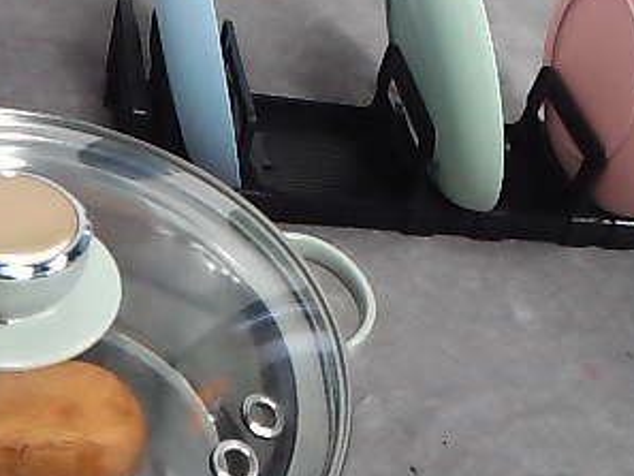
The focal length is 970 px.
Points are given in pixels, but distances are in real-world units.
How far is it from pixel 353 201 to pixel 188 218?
0.23 m

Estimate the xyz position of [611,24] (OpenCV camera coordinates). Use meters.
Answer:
(0.191, -0.138, 0.629)

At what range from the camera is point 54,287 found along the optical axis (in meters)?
0.29

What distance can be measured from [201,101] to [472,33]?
154 mm

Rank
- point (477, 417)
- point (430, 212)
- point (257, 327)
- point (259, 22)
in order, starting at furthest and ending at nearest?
point (259, 22)
point (430, 212)
point (477, 417)
point (257, 327)

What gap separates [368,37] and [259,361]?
50.4 centimetres

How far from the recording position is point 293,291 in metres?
0.39

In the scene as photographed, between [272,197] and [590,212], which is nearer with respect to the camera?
[272,197]

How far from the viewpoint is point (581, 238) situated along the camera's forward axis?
2.267 ft

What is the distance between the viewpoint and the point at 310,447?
0.33 metres

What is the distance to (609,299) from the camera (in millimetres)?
661

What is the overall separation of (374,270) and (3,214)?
35.4 cm

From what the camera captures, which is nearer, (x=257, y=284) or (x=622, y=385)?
(x=257, y=284)

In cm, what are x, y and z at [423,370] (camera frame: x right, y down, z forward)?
(6.3, 7.8, 56.4)

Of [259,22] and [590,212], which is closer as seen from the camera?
[590,212]

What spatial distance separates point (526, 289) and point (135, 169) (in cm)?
32.5

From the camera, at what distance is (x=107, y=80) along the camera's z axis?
656 millimetres

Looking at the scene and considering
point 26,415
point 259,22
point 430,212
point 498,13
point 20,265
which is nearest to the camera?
point 20,265

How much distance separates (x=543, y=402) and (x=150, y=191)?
0.937 feet

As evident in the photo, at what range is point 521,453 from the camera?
53.7 centimetres

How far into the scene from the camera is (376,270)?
61.9 cm

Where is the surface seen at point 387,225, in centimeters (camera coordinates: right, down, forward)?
(4.7, -0.9, 64.6)

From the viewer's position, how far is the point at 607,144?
64.6 centimetres
